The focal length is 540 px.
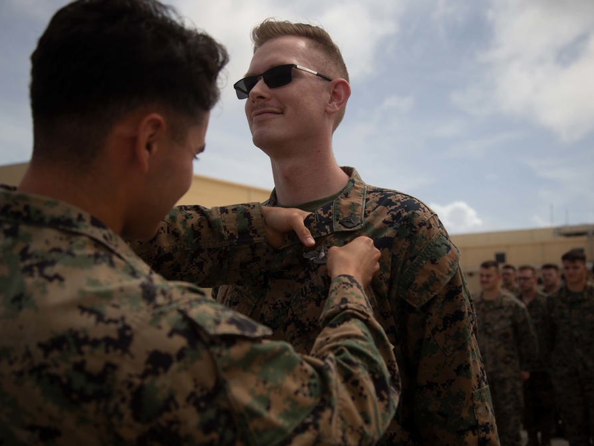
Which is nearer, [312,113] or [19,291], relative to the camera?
[19,291]

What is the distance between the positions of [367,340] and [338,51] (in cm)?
187

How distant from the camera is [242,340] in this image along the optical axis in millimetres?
1216

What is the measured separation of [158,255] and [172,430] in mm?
1234

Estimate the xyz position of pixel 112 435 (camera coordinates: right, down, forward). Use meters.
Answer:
(-0.39, 0.45, 1.15)

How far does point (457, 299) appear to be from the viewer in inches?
88.4

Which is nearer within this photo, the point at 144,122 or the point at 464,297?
the point at 144,122

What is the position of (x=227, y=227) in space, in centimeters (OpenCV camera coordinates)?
(-30, 2, 236)

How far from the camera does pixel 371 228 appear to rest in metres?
2.34

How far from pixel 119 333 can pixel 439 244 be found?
4.95ft

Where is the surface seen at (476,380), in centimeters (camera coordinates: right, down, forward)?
(75, 66, 222)

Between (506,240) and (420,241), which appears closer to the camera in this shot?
(420,241)

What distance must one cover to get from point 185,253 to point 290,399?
1216 millimetres

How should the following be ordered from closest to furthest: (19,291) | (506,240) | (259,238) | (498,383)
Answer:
(19,291)
(259,238)
(498,383)
(506,240)

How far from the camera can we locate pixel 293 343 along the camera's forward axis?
2228 mm

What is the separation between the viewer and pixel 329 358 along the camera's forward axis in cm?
134

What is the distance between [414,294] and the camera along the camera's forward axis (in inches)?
88.1

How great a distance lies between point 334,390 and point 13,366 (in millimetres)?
702

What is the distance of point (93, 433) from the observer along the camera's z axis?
3.74 ft

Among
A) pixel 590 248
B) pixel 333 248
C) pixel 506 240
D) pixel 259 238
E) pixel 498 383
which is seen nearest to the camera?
pixel 333 248

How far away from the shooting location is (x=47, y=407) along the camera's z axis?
112 centimetres

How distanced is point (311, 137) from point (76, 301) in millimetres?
1606

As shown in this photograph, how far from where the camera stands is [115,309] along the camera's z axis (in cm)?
115
